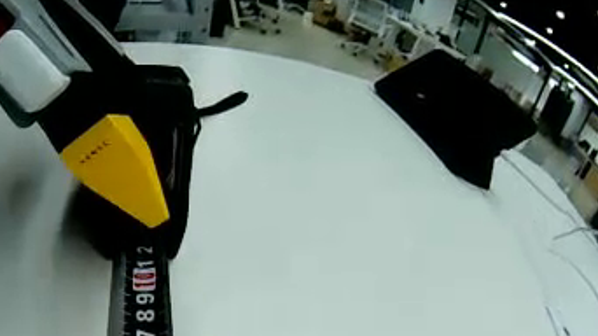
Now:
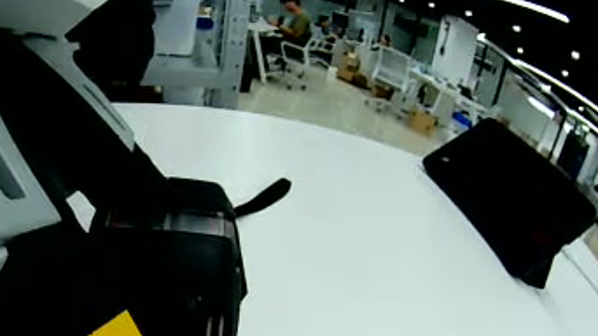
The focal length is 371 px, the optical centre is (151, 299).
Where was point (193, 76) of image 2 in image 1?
[165, 20]
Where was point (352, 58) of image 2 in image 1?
[328, 3]
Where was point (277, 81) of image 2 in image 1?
[250, 26]
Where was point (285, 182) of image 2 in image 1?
[243, 94]
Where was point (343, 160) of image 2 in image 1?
[298, 81]
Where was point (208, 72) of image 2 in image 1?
[180, 17]
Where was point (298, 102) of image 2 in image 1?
[272, 45]
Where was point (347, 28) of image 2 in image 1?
out of view
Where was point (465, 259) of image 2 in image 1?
[407, 158]
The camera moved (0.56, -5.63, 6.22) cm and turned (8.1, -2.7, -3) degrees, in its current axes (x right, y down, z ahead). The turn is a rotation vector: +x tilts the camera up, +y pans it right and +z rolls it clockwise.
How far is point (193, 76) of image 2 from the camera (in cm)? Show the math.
Match in image 1: (165, 20)
Lens distortion: too large to triangulate
Estimated depth ≈ 81.9 cm
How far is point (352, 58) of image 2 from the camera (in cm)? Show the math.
Match in image 1: (328, 3)
Lens distortion: too large to triangulate
Estimated depth ≈ 334.1 cm
